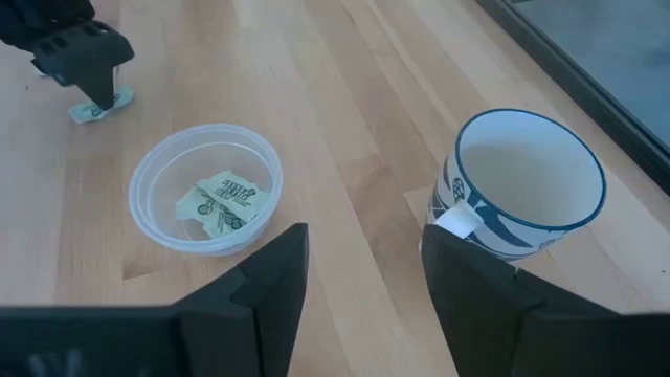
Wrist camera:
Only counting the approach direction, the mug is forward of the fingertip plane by 4.9 inches.
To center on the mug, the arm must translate right.
